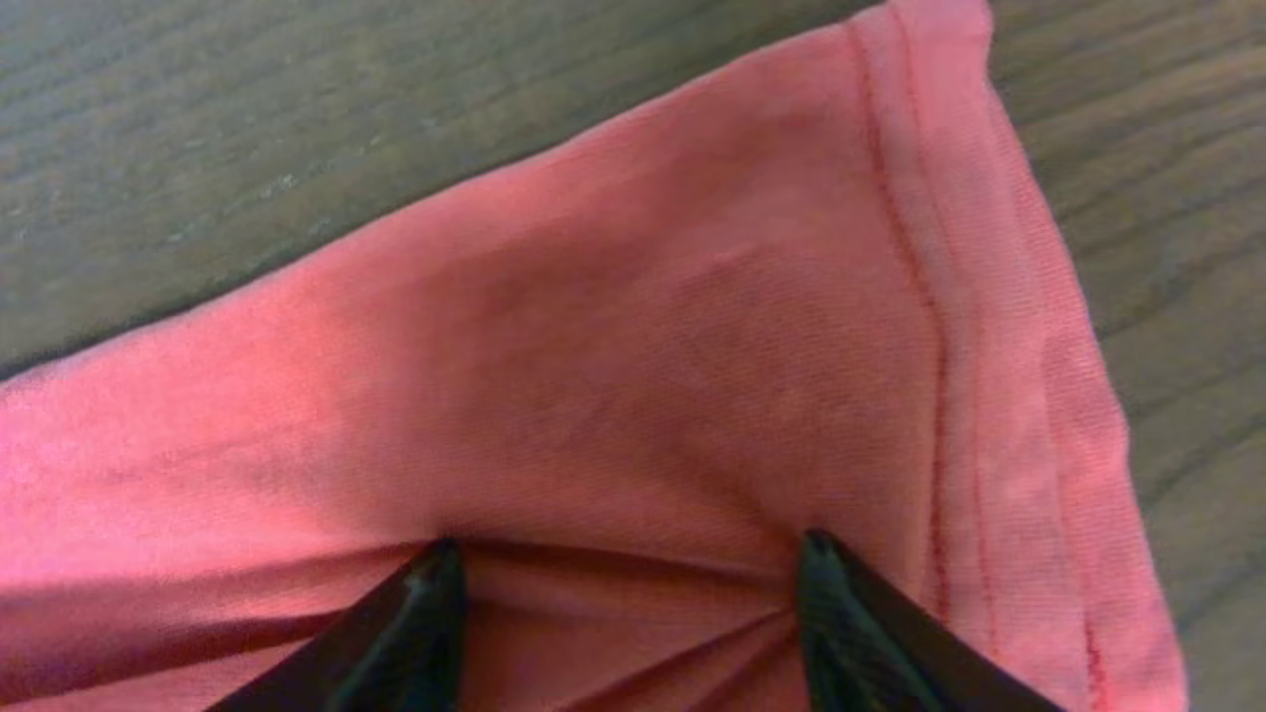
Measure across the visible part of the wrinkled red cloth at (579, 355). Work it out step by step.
Actual size ≈ 16.2 cm
Edge pixels: (78, 355), (1098, 355)
Size in pixels = 1098 - 78 = 1020 px
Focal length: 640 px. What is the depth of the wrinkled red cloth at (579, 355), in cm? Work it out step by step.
Distance = focal length × actual size / size in pixels = 640 × 16.2 / 1020 = 10.2 cm
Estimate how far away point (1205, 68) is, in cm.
10.3
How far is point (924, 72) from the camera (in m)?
0.100
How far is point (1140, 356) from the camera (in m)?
0.099
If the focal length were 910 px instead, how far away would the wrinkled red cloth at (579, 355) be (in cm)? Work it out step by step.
Distance = focal length × actual size / size in pixels = 910 × 16.2 / 1020 = 14.5 cm
